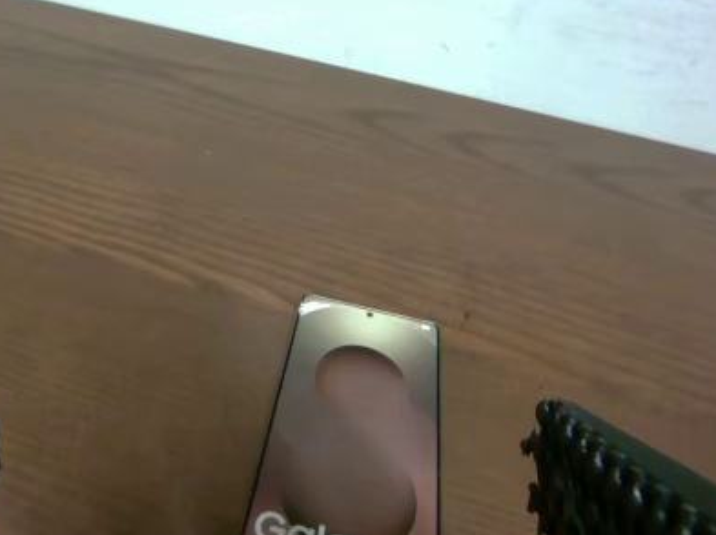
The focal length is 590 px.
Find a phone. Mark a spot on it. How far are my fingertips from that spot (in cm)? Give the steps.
Where the fingertips would meet: pixel (269, 431), depth: about 9.5 cm
Phone: pixel (347, 494), depth: about 24.7 cm
Forward = object depth - fingertip depth = 24.7 - 9.5 = 15.2 cm
Right of the fingertips: about 3.1 cm
Down from the fingertips: about 8.0 cm
Straight-line distance = sqrt(forward^2 + right^2 + down^2) = sqrt(15.2^2 + 3.1^2 + 8.0^2) = 17.5 cm
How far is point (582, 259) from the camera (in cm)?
40.9
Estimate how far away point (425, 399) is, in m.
0.286
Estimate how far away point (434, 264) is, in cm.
38.2
